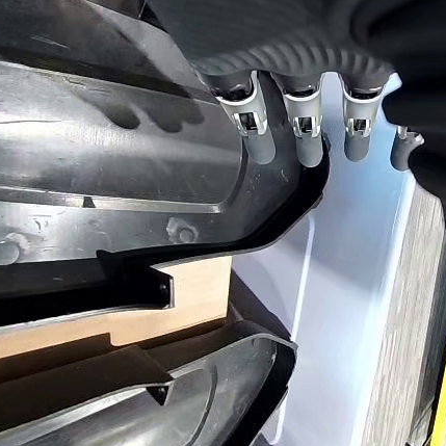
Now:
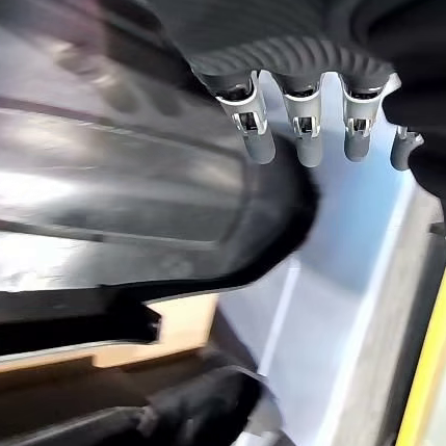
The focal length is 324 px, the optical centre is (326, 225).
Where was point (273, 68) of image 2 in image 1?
on the gripper
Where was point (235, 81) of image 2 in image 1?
on the gripper
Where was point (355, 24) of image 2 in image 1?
on the gripper
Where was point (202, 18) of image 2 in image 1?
on the gripper
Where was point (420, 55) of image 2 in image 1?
on the gripper
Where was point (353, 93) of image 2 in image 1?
on the gripper
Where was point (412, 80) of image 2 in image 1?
on the gripper
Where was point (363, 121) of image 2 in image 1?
on the gripper
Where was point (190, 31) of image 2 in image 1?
on the gripper
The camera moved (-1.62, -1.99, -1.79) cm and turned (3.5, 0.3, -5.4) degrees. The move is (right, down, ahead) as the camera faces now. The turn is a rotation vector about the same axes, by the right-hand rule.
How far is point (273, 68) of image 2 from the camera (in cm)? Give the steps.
In image 1: it moves with the camera, so can't triangulate
Estimated depth ≈ 9.0 cm
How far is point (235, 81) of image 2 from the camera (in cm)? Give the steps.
In image 1: it moves with the camera, so can't triangulate
Estimated depth ≈ 11.9 cm
